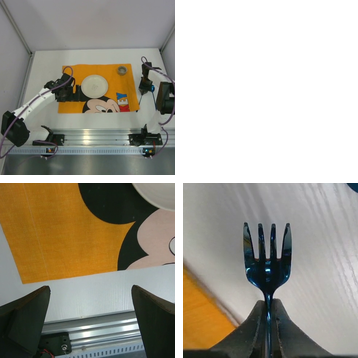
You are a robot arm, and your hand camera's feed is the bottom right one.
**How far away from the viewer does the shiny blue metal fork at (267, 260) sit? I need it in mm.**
122 mm

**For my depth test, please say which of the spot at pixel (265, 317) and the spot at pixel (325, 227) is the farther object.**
The spot at pixel (325, 227)

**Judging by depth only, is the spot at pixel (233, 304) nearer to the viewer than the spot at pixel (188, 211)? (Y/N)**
N

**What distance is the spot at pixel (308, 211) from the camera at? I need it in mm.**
134 mm

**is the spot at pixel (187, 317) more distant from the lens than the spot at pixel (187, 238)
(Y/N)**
Y

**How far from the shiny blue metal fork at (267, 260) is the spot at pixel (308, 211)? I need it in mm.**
38 mm

